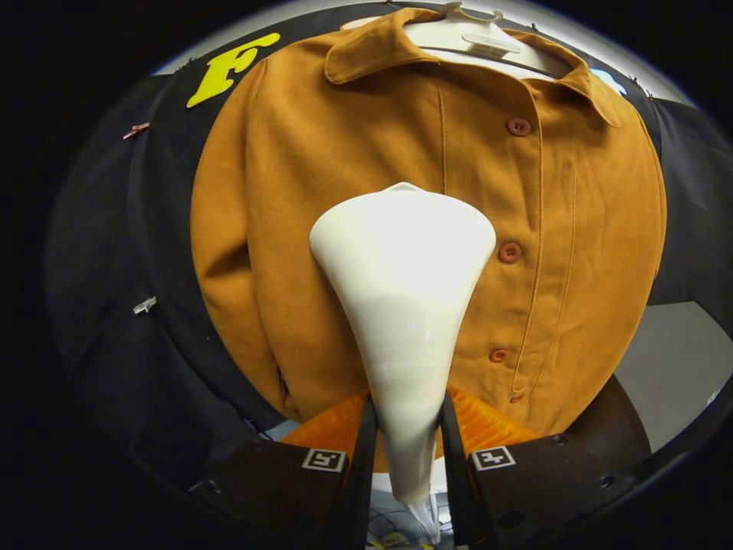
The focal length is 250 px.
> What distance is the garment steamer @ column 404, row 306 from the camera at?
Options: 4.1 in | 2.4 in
4.1 in
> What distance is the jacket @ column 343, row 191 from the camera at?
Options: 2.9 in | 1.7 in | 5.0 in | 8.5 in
5.0 in
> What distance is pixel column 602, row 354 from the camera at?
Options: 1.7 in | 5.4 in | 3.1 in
5.4 in
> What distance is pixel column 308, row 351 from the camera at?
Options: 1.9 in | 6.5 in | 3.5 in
6.5 in
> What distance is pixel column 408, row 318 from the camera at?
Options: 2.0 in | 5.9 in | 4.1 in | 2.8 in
4.1 in
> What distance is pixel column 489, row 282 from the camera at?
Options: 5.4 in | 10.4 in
5.4 in
